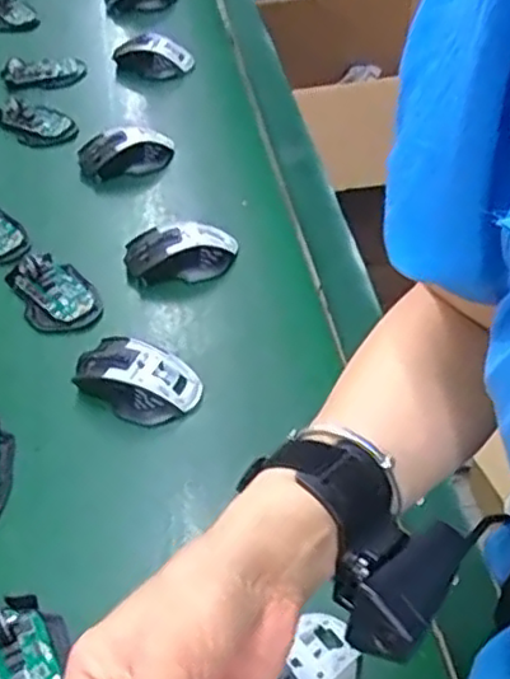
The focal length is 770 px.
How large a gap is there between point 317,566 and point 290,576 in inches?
0.65

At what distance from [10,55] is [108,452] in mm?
708

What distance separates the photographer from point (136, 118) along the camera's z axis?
103.6cm

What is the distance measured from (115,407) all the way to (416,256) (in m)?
0.407

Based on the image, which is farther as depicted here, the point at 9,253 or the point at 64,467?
the point at 9,253

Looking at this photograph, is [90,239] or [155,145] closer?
[90,239]

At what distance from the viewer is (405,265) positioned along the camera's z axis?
321 millimetres

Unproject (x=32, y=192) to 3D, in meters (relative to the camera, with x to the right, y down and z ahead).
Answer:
(-0.258, -0.170, 0.894)

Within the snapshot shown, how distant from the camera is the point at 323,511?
0.332m

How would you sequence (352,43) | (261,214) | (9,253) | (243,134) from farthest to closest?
(352,43) > (243,134) > (261,214) > (9,253)

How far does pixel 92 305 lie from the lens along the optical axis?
2.489 ft

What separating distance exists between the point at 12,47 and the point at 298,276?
23.13 inches

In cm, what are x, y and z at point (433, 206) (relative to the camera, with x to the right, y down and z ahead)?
(6.7, -5.0, 29.9)

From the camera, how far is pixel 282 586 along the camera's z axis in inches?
12.31

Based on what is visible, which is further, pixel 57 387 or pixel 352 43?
pixel 352 43

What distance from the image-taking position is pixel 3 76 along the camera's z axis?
3.506ft

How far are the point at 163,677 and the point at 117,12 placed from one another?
3.729 feet

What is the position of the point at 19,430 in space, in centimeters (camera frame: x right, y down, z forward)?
(-20.4, 7.9, 65.8)

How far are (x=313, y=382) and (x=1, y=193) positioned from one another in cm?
42.2

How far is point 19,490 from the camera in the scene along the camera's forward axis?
620mm

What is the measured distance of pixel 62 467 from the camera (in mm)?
641

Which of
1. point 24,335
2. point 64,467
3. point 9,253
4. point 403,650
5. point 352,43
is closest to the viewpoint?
point 403,650

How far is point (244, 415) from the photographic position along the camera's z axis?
72.3 cm
